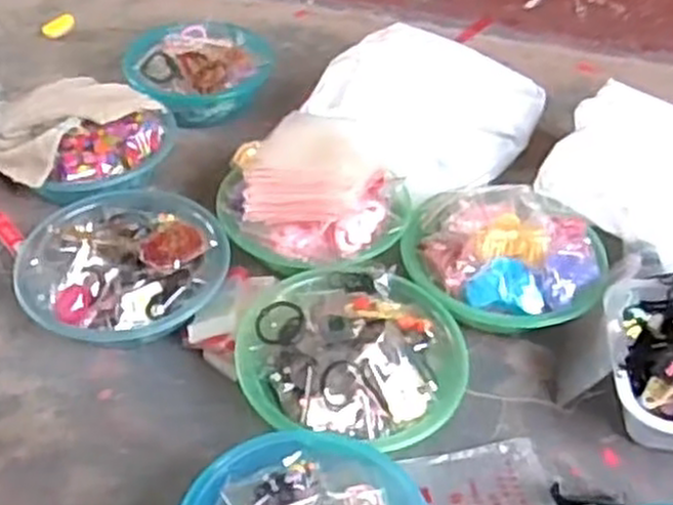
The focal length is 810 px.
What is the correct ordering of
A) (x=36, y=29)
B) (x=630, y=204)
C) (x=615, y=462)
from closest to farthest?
(x=615, y=462) → (x=630, y=204) → (x=36, y=29)

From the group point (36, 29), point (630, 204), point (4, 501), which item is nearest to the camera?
point (4, 501)

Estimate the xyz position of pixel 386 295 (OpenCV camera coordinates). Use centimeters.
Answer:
(5.6, 4.9, 90.8)

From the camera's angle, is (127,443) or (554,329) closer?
(127,443)

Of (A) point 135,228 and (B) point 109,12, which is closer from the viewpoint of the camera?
(A) point 135,228

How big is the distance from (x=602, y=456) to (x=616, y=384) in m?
0.09

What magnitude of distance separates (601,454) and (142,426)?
48.4 cm

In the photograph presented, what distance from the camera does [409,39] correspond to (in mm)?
1256

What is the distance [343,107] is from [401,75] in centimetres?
11.3

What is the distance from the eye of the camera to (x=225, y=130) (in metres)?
1.24

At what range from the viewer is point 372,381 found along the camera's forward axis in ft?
2.65

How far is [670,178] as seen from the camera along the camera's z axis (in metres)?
1.10

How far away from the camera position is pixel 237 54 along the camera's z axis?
1273mm

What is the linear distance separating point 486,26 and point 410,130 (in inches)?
16.66

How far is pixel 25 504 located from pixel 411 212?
0.55 metres

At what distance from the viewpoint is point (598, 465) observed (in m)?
0.86

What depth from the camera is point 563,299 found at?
0.91 meters

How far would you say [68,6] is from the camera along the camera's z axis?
5.088 ft

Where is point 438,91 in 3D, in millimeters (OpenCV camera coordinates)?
(152, -239, 1226)

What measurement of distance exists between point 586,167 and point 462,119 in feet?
0.67

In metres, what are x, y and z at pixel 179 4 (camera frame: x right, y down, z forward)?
(-0.310, -0.488, 1.610)

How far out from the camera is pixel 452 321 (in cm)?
86.9
